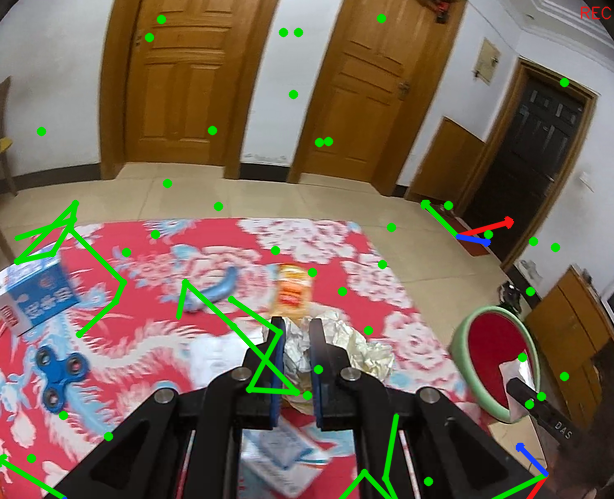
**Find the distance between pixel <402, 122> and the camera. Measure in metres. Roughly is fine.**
1.9 meters

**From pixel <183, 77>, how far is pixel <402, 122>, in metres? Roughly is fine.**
1.7 meters

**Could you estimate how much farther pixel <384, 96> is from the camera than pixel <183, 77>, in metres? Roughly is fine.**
0.5 meters

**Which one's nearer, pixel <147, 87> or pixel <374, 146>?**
pixel <147, 87>

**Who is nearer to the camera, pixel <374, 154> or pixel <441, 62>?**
pixel <441, 62>

